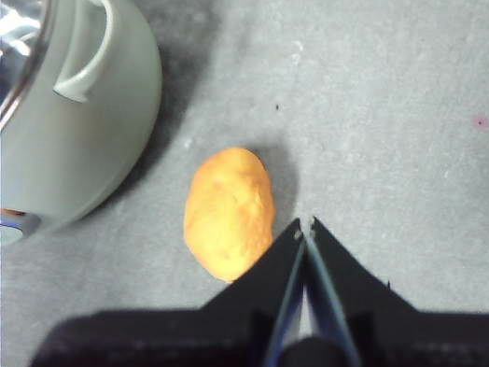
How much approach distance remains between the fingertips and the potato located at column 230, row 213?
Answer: 13.1 cm
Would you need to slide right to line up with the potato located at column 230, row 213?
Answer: No
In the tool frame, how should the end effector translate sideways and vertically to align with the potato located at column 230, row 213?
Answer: 5.0 cm left, 7.1 cm down
